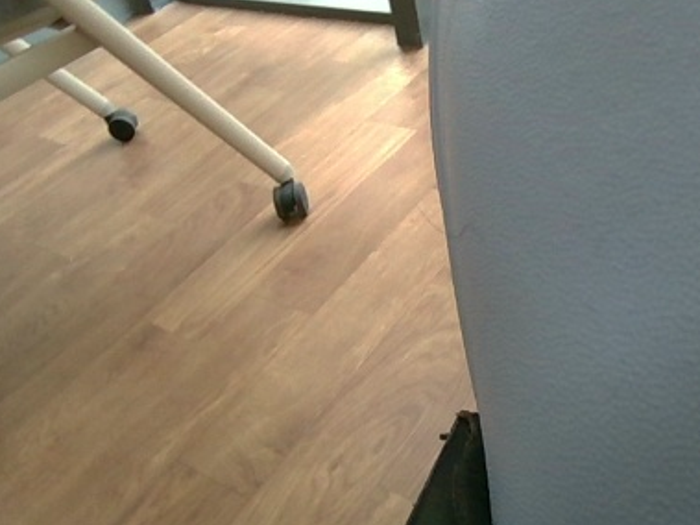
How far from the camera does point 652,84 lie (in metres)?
0.060

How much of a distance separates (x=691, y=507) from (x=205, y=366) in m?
0.851

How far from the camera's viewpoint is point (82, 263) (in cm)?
111.8

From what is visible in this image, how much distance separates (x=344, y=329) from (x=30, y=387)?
38.6cm

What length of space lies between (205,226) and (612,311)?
3.567 feet

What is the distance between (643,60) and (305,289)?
89.7 cm

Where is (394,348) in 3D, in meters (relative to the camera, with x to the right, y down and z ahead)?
(0.051, 0.097, 0.833)

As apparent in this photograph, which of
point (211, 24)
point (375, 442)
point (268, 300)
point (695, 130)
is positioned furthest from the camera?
point (211, 24)

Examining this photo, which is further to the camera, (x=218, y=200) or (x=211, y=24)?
(x=211, y=24)

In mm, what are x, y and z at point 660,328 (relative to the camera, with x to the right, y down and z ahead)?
(26, 6, 60)

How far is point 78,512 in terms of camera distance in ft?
2.508

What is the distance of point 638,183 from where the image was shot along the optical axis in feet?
0.201

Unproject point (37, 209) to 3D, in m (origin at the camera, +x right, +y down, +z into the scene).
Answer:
(-0.508, -0.086, 1.271)

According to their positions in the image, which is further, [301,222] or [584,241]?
[301,222]

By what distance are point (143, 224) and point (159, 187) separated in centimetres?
9.9

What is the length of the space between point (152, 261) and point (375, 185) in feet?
1.106

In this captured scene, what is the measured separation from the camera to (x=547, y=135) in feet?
0.220

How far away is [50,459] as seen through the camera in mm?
828

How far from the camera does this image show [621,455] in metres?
0.062

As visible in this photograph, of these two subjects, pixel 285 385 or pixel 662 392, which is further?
pixel 285 385

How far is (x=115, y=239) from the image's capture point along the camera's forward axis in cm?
115.0

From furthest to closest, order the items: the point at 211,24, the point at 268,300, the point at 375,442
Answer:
the point at 211,24 → the point at 268,300 → the point at 375,442

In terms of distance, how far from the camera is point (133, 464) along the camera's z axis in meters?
0.793
